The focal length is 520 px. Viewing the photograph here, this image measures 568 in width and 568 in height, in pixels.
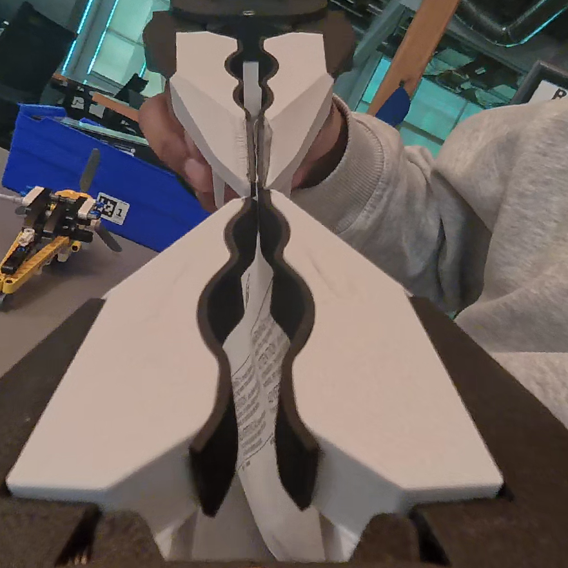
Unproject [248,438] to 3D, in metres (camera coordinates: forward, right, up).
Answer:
(0.266, -0.019, -0.076)

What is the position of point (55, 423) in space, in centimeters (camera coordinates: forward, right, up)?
(7.2, -3.2, -1.9)

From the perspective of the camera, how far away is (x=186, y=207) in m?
0.655

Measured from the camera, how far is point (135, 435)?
0.234 ft

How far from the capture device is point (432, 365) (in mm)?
84

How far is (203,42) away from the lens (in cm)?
20.3

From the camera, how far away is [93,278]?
492 millimetres

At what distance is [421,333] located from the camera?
0.295ft

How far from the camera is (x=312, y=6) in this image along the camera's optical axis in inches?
9.04

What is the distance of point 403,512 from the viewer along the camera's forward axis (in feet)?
0.217

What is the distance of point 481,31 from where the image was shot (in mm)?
4013
